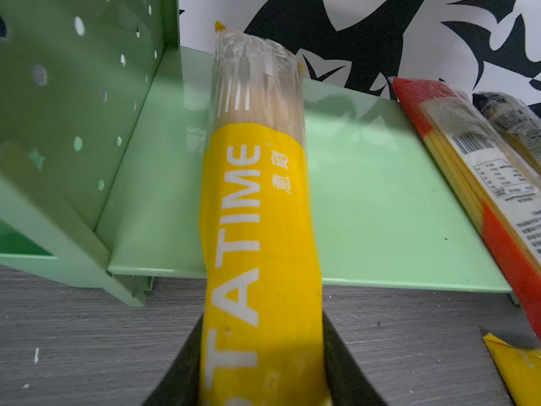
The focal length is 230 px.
The vector from the surface at (495,115) to the surface at (6,327) has a length of twenty-one inches.
The surface at (194,156) has a depth from the camera of six inches.
Of the surface at (510,137) and the surface at (267,116), the camera is closer to the surface at (267,116).
Weighing the surface at (495,115) against the surface at (3,383) for camera distance, the nearer is the surface at (3,383).
The estimated depth of the surface at (6,327) from the camera is seven inches.
The camera depth at the surface at (48,144) is three inches.
